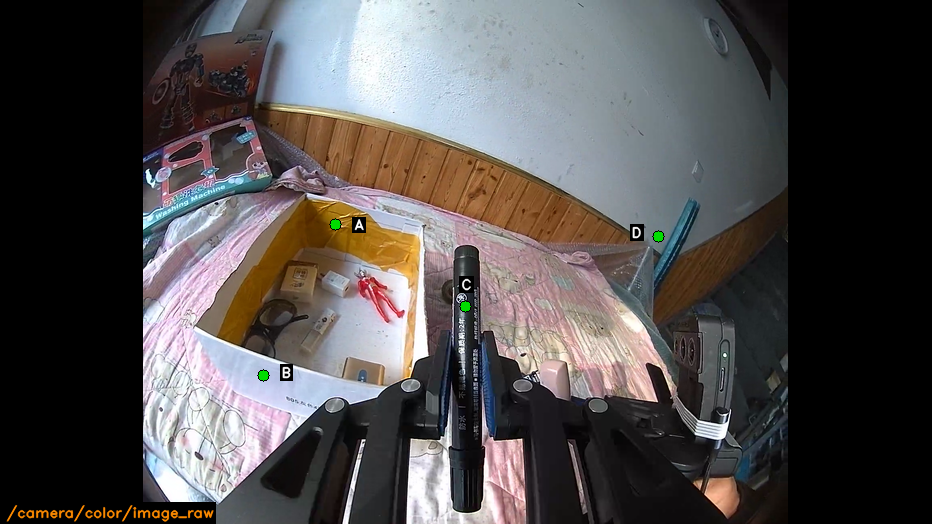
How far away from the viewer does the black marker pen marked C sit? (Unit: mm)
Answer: I'd estimate 118 millimeters.
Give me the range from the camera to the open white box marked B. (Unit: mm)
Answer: I'd say 148 millimeters.
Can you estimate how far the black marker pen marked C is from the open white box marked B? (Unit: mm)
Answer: About 191 millimeters, straight-line.
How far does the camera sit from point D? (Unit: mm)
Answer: About 941 millimeters.
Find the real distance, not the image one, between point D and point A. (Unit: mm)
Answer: It's about 1311 millimeters.
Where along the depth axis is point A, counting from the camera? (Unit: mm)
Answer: 390 millimeters.
